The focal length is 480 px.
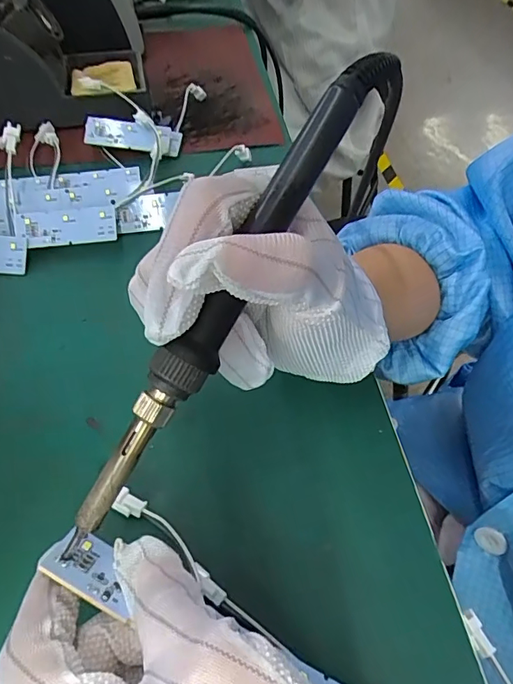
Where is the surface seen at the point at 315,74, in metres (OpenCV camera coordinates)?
(0.105, -0.478, 0.851)

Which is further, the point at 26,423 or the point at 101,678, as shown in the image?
the point at 26,423

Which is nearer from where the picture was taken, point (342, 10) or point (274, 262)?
point (274, 262)

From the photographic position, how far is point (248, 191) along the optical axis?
160 millimetres

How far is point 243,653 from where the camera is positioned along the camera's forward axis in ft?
0.410

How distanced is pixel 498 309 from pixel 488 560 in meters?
0.166

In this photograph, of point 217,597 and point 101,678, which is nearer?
point 101,678

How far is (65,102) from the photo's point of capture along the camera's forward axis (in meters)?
0.393

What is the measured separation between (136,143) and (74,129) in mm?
68

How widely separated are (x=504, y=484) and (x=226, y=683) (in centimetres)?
22.3

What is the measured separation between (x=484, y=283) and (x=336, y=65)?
0.748m

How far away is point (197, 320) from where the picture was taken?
154mm

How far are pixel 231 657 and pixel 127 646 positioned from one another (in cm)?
5.3

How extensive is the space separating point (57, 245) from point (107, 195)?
5.4cm

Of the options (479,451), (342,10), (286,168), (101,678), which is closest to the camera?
(101,678)

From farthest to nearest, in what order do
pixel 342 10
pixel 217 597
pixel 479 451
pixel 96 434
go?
1. pixel 342 10
2. pixel 479 451
3. pixel 96 434
4. pixel 217 597

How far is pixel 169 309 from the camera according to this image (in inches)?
5.79

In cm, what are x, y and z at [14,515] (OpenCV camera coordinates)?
(-11.4, 8.2, 22.4)

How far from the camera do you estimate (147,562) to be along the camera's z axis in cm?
17.0

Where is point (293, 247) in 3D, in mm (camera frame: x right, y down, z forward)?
(12, -30, 150)

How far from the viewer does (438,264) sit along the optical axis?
27.7 cm

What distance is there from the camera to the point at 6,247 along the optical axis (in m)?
0.308

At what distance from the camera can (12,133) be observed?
0.320m
